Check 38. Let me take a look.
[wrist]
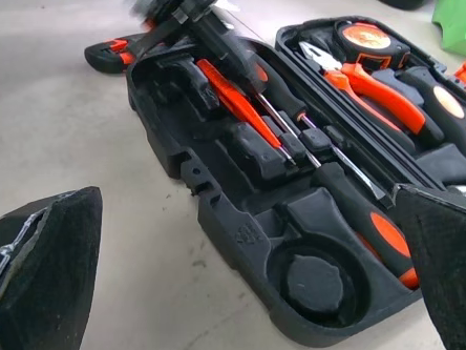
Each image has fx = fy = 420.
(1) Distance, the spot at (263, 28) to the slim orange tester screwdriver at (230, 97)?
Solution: Approximately 6.0 in.
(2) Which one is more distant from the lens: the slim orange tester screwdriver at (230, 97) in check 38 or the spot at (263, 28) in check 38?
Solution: The spot at (263, 28) in check 38.
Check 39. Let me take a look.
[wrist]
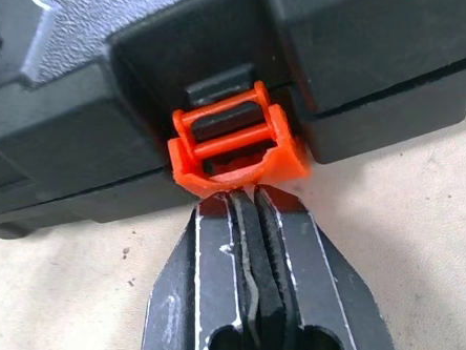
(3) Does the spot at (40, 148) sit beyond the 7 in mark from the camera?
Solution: Nope.
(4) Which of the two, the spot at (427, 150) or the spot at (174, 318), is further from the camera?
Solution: The spot at (427, 150).
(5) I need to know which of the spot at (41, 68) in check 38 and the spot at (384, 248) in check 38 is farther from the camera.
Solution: The spot at (41, 68) in check 38.
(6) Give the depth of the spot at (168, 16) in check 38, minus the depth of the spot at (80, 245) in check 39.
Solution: 6.0 in.
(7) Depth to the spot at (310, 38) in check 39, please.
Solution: Approximately 3.1 in.
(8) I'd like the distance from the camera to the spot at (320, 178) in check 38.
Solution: Approximately 11.2 in.
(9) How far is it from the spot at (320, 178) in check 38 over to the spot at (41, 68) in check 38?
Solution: Approximately 9.4 in.
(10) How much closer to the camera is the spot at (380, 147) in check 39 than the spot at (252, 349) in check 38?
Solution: 4.5 in.
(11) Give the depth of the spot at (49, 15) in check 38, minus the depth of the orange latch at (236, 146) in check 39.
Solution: 10.9 in.
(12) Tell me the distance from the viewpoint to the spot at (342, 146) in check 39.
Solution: Approximately 4.2 in.
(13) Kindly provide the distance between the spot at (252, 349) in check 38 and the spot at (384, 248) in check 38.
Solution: Approximately 3.9 in.
